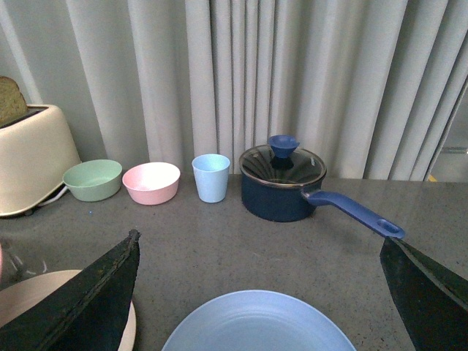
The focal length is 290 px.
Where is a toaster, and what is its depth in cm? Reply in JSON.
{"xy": [38, 148], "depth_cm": 56.8}
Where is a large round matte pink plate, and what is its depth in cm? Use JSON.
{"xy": [28, 292], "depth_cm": 38.2}
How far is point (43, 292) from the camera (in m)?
0.39
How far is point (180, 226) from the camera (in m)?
0.54
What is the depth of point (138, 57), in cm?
56.7
